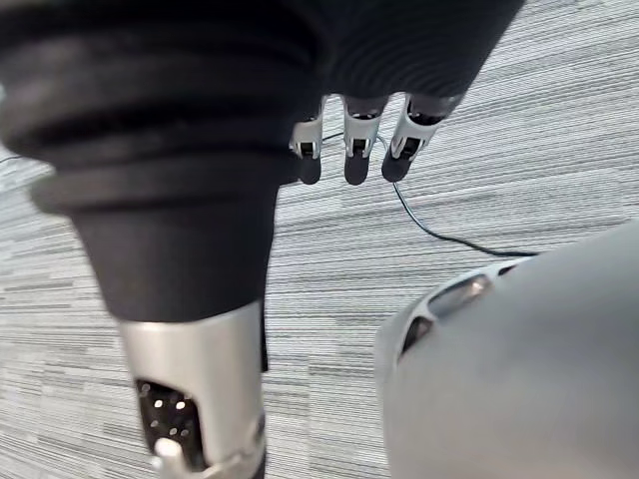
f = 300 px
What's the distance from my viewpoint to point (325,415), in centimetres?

63 centimetres.

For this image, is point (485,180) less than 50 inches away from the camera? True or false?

True.

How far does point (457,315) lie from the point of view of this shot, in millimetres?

113 millimetres.

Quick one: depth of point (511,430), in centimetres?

12 centimetres.

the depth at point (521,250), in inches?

22 inches.

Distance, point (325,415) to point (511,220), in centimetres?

54 centimetres.

